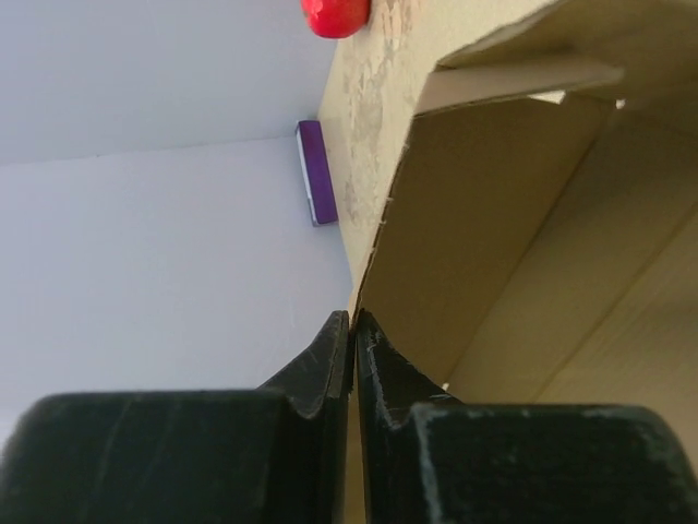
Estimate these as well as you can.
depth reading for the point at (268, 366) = 29.5 inches
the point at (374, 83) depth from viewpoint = 19.9 inches
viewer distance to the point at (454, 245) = 7.5 inches
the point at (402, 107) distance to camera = 17.7 inches
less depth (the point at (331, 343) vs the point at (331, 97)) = the point at (331, 343)
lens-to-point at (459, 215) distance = 7.2 inches
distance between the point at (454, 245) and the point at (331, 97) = 22.1 inches
